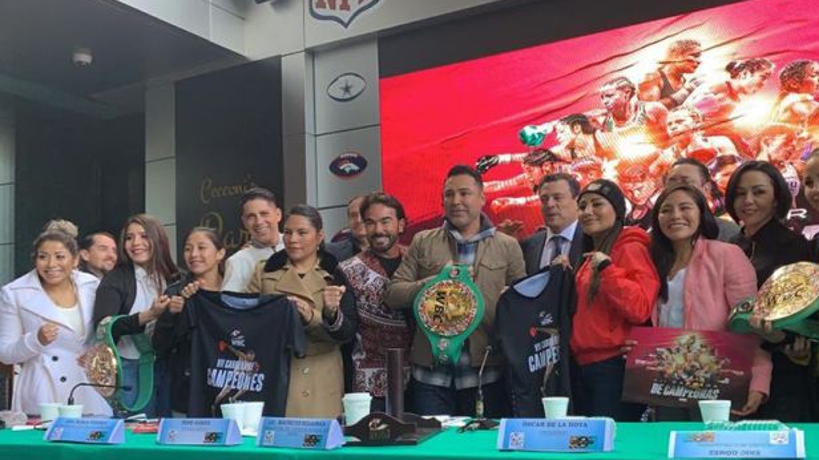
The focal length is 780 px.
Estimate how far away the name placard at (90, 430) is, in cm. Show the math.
Edges: (46, 430), (124, 433)
Physical span across the line of sight ≈ 19.2 cm
Span in the image = √((124 − 46)² + (433 − 430)²) = 78 px
Distance = focal length × physical span ÷ span in the image = 780 × 19.2 ÷ 78 = 192.0 cm
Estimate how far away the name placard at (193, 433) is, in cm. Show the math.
Edges: (157, 432), (240, 432)
Physical span across the line of sight ≈ 19.0 cm
Span in the image = 240 − 157 = 83 px
Distance = focal length × physical span ÷ span in the image = 780 × 19.0 ÷ 83 = 178.6 cm
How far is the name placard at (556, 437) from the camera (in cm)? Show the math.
Edges: (498, 434), (615, 434)
Physical span across the line of sight ≈ 22.1 cm
Span in the image = 615 − 498 = 117 px
Distance = focal length × physical span ÷ span in the image = 780 × 22.1 ÷ 117 = 147.3 cm
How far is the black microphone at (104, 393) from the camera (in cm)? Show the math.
Edges: (69, 391), (127, 390)
Physical span across the line of sight ≈ 22.0 cm
Span in the image = √((127 − 69)² + (391 − 390)²) = 58 px
Distance = focal length × physical span ÷ span in the image = 780 × 22.0 ÷ 58 = 295.9 cm
